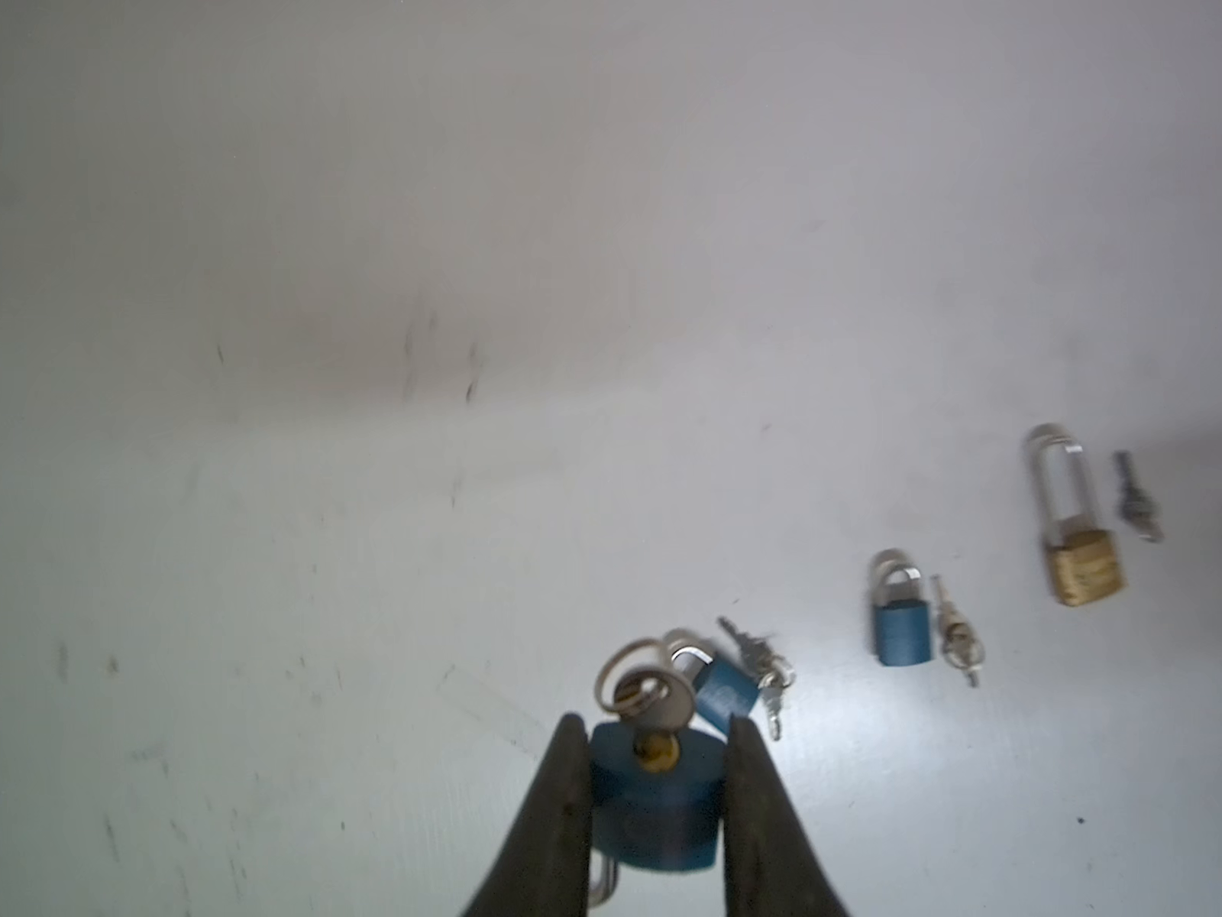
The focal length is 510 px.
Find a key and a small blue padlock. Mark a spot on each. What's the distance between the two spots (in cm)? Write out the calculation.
Key: pixel (1138, 507), depth ≈ 24.4 cm
Small blue padlock: pixel (899, 609), depth ≈ 22.4 cm
Gap across the image ≈ 13.1 cm
Depth gap = 24.4 − 22.4 = 2.0 cm
Distance = √(gap across the image² + depth gap²) = √(13.1² + 2.0²) = 13.3 cm
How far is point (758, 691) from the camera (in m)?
0.221
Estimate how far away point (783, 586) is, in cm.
22.8
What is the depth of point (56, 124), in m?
0.194
